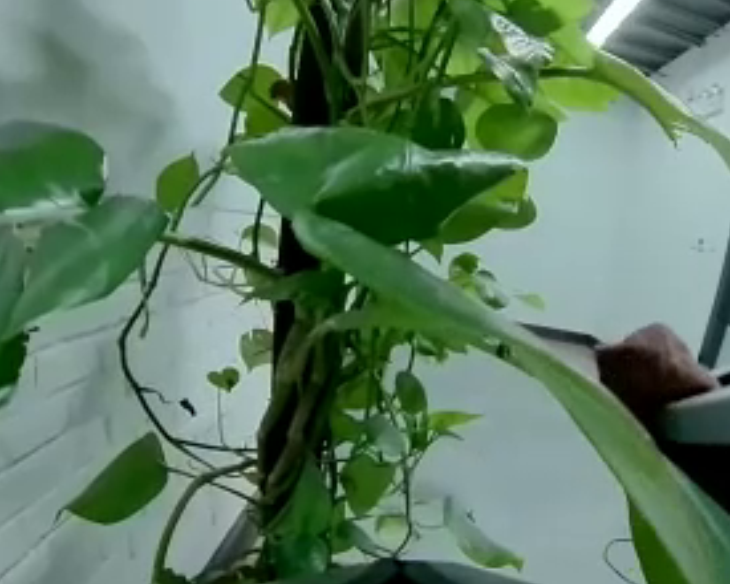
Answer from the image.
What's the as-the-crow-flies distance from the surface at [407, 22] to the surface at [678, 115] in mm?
330 mm

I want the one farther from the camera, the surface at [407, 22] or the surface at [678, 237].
the surface at [678, 237]

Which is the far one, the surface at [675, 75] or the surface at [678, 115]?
the surface at [675, 75]

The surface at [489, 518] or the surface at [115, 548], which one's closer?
the surface at [115, 548]

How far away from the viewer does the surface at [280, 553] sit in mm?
361 mm

